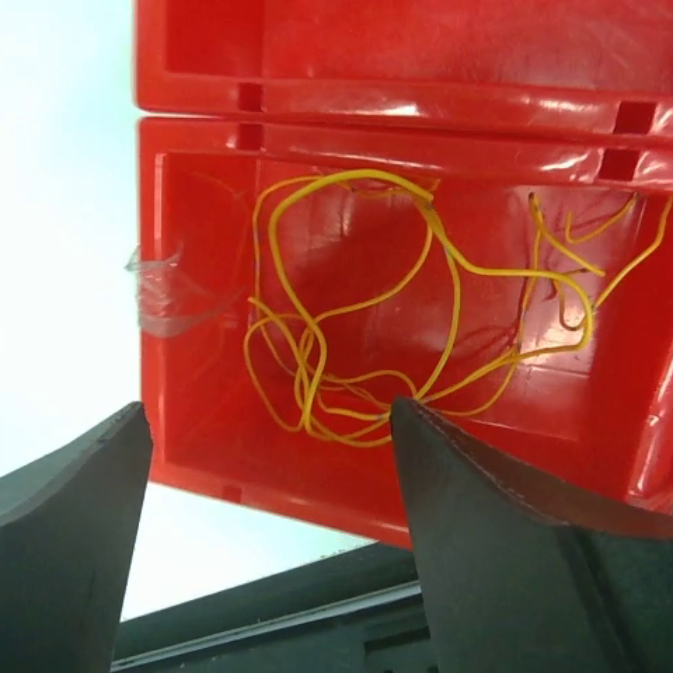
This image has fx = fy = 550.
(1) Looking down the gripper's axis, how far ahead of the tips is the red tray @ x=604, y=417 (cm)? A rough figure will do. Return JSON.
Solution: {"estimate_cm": 2}
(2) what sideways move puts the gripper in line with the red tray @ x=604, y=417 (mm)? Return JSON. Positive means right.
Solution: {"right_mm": 117}
